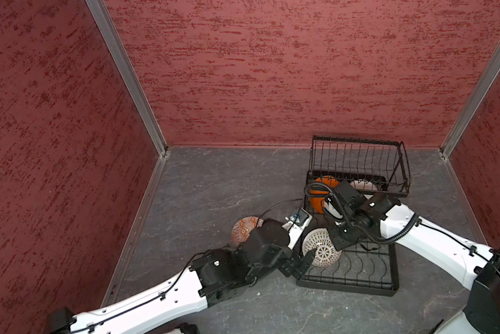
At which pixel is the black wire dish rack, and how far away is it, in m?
(370, 266), 0.906 m
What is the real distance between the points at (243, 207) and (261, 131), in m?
0.334
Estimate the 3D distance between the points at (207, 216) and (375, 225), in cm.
63.8
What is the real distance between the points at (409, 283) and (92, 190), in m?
0.953
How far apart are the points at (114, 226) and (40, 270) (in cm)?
28.6
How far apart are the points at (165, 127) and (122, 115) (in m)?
0.209
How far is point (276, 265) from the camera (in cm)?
59.7
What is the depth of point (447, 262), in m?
0.495
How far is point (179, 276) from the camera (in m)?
0.485
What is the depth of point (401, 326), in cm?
81.0
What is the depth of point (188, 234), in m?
0.981
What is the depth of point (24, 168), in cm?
62.6
